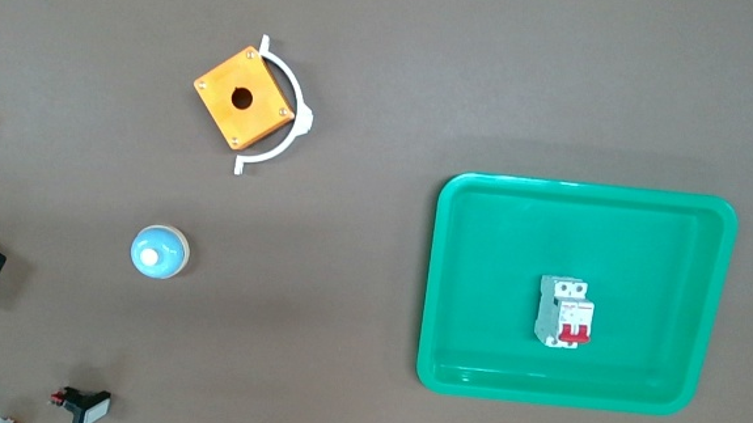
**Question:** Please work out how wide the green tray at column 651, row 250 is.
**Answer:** approximately 0.327 metres

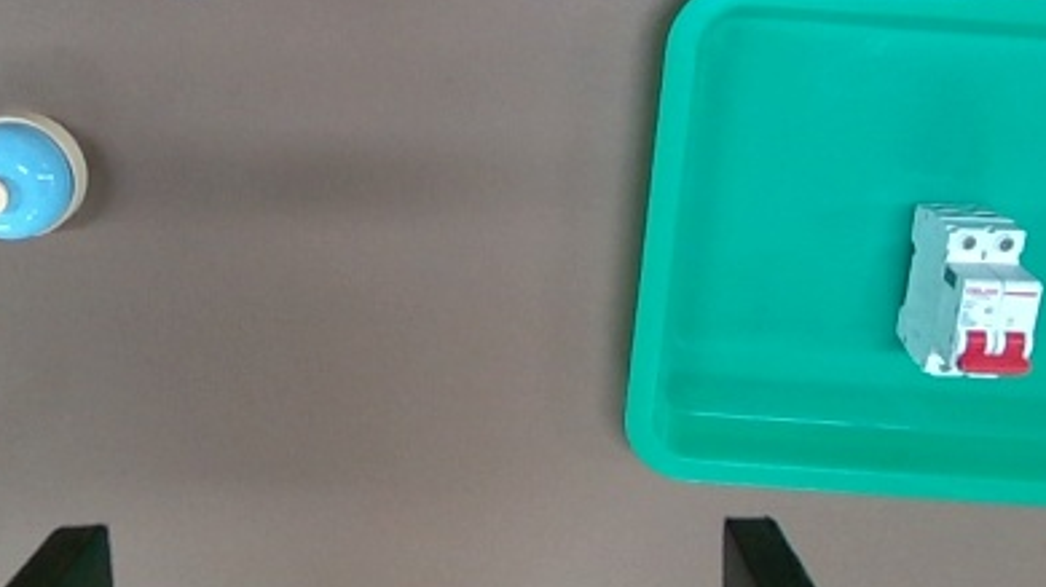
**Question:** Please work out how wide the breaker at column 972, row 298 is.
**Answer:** approximately 0.062 metres

